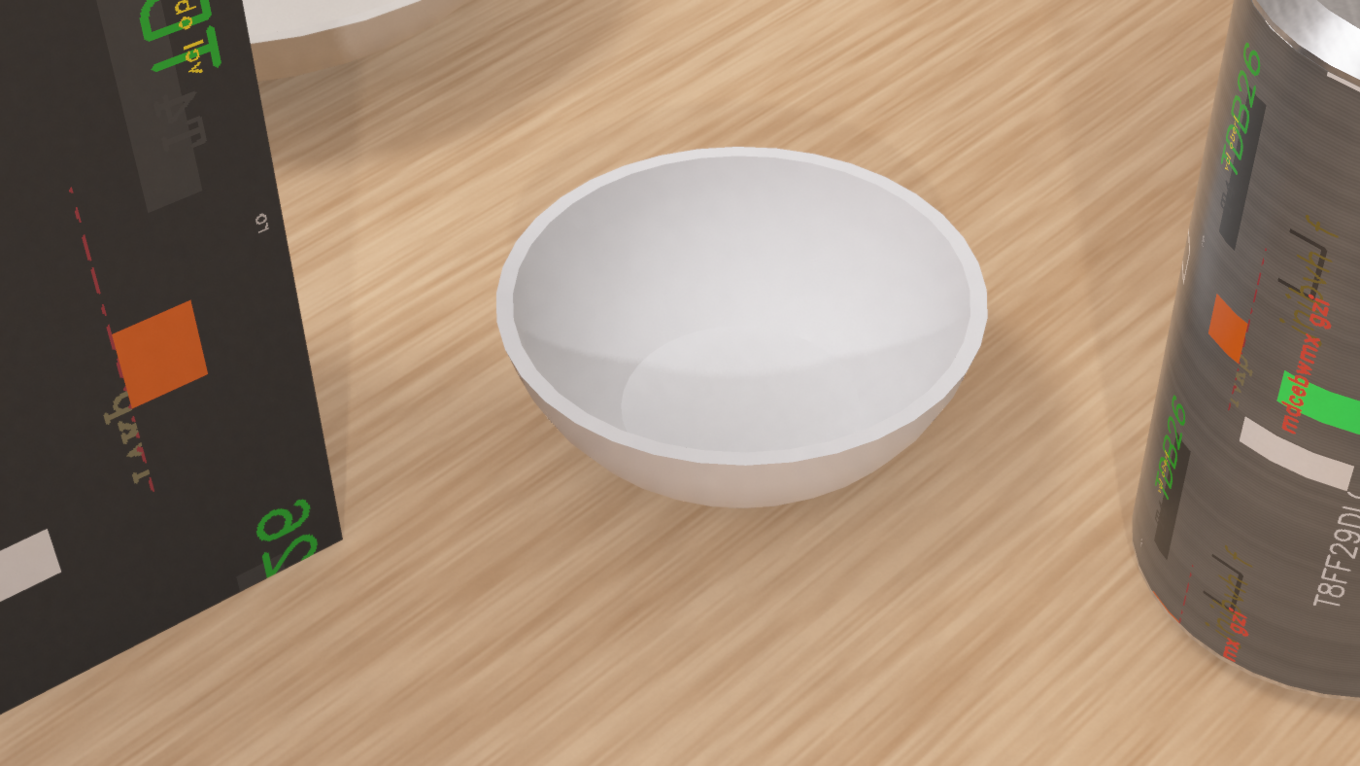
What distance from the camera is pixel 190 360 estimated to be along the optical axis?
12.52 inches

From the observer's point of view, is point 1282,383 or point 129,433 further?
point 129,433

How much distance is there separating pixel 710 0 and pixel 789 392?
0.145m

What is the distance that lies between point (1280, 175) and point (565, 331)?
14.8 centimetres

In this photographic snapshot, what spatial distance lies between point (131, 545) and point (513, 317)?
7.7 cm

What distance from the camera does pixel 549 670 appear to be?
341mm

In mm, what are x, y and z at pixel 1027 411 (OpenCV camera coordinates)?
(66, 5, 386)

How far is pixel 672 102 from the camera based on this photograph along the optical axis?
1.518 ft

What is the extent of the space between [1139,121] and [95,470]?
0.814 ft

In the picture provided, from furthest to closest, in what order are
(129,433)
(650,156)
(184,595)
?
(650,156), (184,595), (129,433)

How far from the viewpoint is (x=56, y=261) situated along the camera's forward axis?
0.292 meters

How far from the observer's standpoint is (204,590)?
0.348 metres

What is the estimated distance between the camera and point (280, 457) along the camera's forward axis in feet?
1.122

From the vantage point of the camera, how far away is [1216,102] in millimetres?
295

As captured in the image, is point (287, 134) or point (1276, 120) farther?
point (287, 134)

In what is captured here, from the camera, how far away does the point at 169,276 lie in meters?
0.306

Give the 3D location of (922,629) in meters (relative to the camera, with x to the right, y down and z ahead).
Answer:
(0.041, 0.042, 0.347)

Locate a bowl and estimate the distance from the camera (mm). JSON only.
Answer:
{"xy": [741, 322], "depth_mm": 399}
